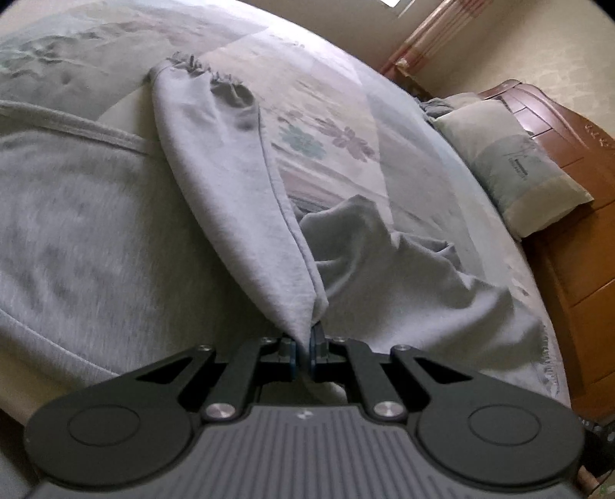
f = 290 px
(1) Is it the flowered sheet seen at (319, 134) or the pillow seen at (511, 165) that's closer to the camera? Answer in JSON.
Solution: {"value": "flowered sheet"}
(2) Is it the point at (520, 287) or the bed seen at (338, 77) that's closer to the camera? Answer in JSON.
Solution: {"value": "point at (520, 287)"}
(3) Is it the point at (485, 78) or the point at (236, 310) that's closer to the camera? Answer in JSON.
Solution: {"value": "point at (236, 310)"}
